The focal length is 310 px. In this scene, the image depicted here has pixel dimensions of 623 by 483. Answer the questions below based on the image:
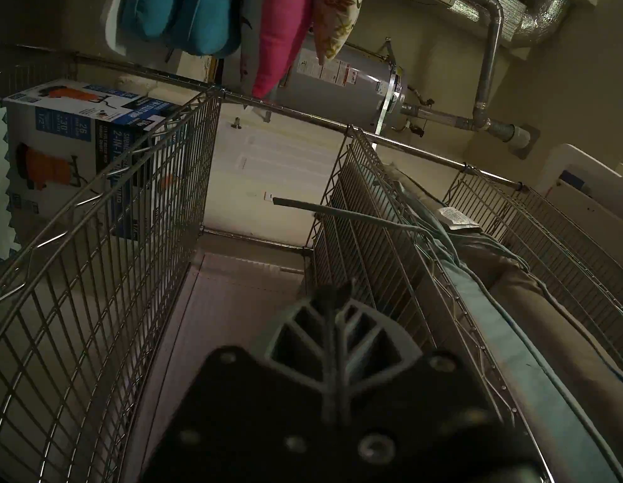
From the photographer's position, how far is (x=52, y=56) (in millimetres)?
567

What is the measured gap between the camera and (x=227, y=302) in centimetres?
98.2

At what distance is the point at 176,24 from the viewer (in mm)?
524

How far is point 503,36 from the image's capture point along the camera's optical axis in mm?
1980

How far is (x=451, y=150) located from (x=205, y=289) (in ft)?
9.79

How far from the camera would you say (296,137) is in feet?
6.96

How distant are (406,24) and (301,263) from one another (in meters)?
2.42

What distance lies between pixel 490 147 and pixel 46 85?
3.21 m

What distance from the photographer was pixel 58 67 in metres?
0.59

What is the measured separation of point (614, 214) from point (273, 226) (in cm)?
109.9

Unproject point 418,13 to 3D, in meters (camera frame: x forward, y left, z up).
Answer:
(2.243, -0.899, 1.944)

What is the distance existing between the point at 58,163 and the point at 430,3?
2.38 metres

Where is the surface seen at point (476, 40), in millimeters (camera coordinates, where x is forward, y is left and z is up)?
(2351, -1493, 1811)

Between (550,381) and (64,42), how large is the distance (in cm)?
194.1

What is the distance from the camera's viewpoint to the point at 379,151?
7.694 feet

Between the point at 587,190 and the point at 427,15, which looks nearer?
the point at 587,190

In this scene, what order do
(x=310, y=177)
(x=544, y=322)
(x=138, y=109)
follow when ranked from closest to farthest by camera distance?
(x=544, y=322), (x=138, y=109), (x=310, y=177)

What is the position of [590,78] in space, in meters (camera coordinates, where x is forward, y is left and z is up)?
(1.686, -2.020, 1.156)

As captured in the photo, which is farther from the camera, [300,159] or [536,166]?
[536,166]

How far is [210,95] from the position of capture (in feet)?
2.10

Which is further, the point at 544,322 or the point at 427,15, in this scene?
the point at 427,15

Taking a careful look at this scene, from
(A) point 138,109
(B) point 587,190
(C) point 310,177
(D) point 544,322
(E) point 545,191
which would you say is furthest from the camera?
(C) point 310,177

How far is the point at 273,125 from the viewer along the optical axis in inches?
84.69
